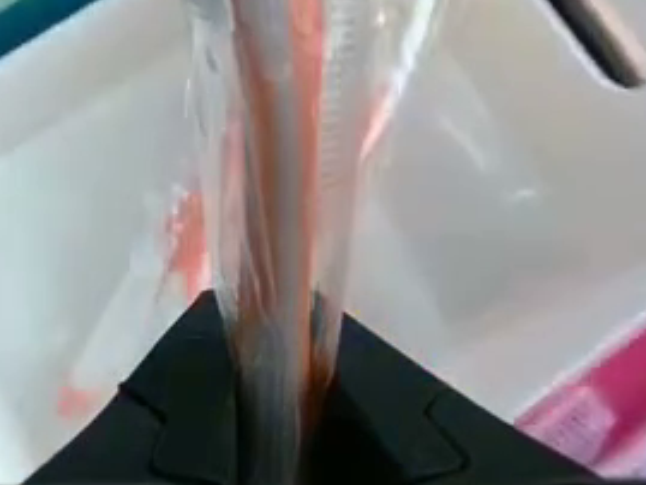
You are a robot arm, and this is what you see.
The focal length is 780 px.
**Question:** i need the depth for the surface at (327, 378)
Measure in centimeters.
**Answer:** 8.2 cm.

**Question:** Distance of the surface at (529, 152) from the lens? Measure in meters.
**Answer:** 0.266 m.

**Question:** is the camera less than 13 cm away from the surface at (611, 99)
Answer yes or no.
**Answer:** No.

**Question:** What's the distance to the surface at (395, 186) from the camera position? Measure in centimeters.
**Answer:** 25.7 cm.

